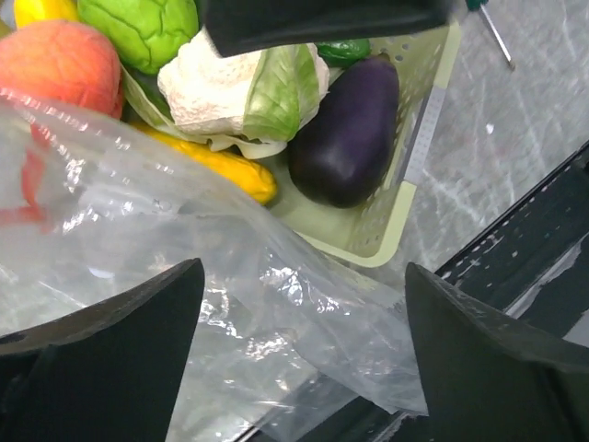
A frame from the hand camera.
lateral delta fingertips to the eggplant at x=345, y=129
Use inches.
Right 0.9 inches
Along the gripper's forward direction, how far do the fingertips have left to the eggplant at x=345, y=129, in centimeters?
About 14.6 centimeters
